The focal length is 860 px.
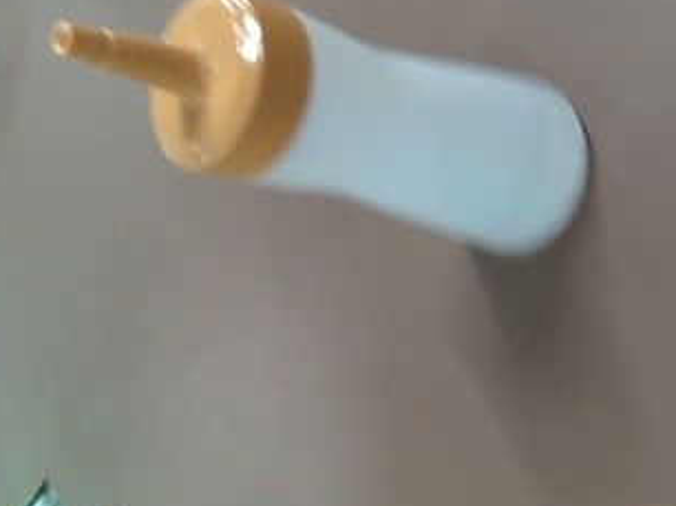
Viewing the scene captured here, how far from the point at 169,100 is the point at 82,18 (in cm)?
44.0

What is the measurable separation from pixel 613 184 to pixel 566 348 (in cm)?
6.6

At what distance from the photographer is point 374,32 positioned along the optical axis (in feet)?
1.378

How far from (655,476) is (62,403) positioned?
0.434 meters

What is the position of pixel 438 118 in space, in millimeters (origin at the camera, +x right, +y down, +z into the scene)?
(33, -43, 272)

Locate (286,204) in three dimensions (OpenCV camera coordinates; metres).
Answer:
(-0.026, -0.026, 0.457)

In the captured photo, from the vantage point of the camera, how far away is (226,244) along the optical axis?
0.491 metres

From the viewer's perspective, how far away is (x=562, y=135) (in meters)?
0.315

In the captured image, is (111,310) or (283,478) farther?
(111,310)

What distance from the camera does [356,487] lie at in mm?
400

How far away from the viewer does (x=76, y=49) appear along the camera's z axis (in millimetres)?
226

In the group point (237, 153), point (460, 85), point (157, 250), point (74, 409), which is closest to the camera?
point (237, 153)

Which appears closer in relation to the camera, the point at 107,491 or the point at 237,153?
the point at 237,153

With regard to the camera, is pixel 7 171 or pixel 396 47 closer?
pixel 396 47

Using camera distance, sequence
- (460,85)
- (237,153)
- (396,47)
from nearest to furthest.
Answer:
(237,153), (460,85), (396,47)

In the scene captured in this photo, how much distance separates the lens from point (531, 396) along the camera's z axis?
0.335 m

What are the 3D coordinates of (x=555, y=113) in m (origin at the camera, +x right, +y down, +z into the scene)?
(0.083, -0.053, 0.318)

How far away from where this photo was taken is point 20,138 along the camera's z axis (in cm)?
69.6

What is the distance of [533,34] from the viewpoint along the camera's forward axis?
351 millimetres

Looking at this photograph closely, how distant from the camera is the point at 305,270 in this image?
44.0cm

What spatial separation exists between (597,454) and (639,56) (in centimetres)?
15.1

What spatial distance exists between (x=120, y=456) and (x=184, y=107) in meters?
0.361

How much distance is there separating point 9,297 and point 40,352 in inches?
2.71
